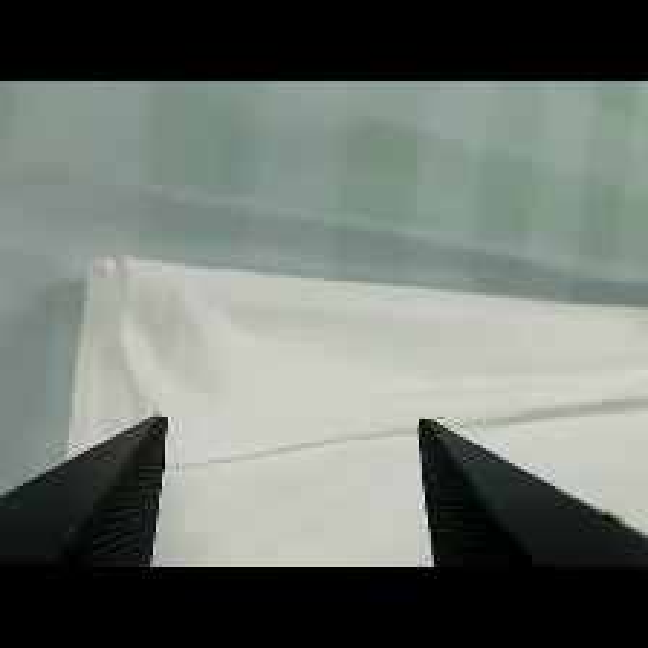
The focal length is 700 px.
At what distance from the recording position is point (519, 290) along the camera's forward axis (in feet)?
1.07

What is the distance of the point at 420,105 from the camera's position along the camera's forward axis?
0.28 meters

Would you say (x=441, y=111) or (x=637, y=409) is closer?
(x=441, y=111)

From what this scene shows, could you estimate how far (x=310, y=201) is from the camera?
0.26 metres

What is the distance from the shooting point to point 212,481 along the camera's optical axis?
9.50 inches

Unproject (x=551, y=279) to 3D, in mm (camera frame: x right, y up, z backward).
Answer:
(122, 28, -341)

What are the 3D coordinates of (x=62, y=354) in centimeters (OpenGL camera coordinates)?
(-7.2, -0.6, -20.9)

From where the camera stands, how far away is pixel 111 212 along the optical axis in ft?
0.70

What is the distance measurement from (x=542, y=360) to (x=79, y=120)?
24.0cm

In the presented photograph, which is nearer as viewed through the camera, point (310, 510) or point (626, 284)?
point (310, 510)

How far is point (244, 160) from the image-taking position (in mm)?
239

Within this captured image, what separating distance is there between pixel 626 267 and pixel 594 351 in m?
0.05

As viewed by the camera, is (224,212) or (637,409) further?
(637,409)

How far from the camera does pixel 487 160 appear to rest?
30.8 cm

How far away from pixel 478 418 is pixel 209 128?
0.18 meters

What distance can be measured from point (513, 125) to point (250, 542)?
0.22 meters

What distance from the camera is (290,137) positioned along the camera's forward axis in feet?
0.82

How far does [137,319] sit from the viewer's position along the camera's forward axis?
21.9cm

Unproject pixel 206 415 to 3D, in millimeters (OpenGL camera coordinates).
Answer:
(-32, -27, -237)

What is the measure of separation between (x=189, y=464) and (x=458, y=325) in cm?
13.5

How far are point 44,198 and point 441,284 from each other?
16.6cm
